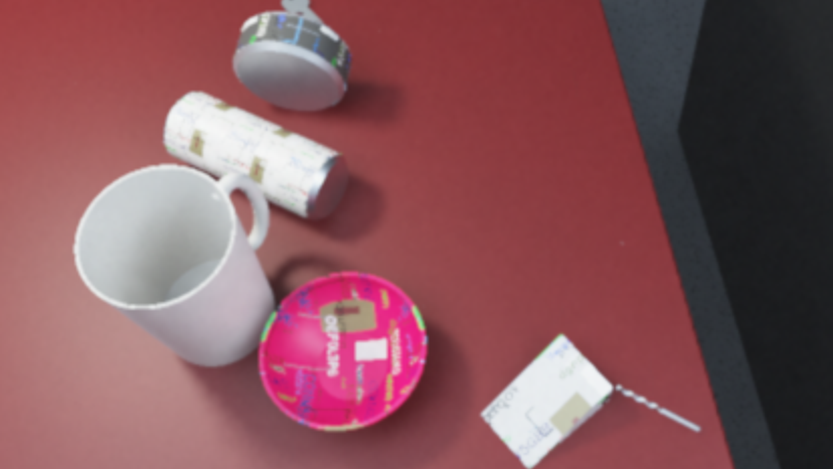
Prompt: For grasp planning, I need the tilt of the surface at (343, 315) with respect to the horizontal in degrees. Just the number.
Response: 39

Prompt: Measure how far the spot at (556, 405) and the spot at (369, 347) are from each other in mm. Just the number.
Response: 140

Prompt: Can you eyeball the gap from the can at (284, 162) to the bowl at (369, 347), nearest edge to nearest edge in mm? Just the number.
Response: 58

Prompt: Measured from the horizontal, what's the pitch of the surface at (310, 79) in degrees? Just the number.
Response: 90

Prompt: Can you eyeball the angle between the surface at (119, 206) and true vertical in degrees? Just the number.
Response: 3

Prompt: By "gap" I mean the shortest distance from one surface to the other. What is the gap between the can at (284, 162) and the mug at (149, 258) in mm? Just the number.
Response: 19

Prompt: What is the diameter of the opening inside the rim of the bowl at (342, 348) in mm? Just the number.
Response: 107

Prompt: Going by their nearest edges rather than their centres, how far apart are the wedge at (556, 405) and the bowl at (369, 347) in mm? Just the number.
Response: 53

